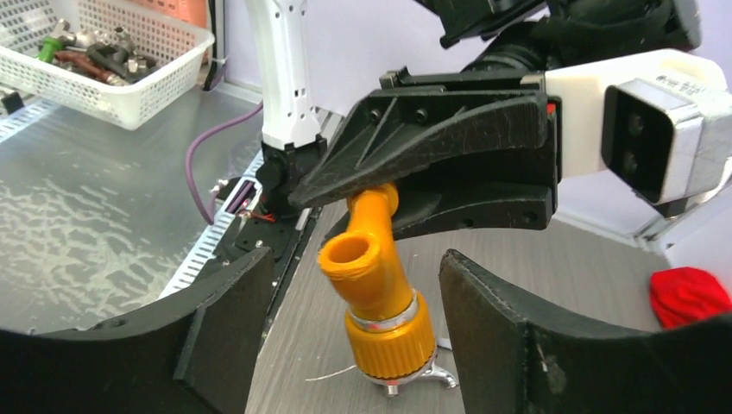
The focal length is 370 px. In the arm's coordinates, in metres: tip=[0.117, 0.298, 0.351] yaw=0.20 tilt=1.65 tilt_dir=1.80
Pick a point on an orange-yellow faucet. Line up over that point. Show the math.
Orange-yellow faucet: at (389, 332)
Spot straight below the gripper: (353, 256)
Offset right in the picture ≈ 0.016 m
Offset up in the picture ≈ -0.028 m
Picture right, in the arm's axes = (cos(yaw), sin(yaw)) = (cos(0.20), sin(0.20)) = (0.980, 0.199)
Picture up, in the arm's axes = (-sin(yaw), cos(yaw)) = (-0.199, 0.980)
Move = offset right · picture right + offset up · picture up = 0.016 · (0.980, 0.199) + (-0.028) · (-0.199, 0.980) = (0.021, -0.024) m
Target = tip + move = (0.117, 0.298) + (0.021, -0.024) = (0.138, 0.274) m
Distance to move = √(0.021² + (-0.024)²) = 0.032 m
Lined up before the move (within 0.02 m)? 0.032 ≥ 0.02, so no
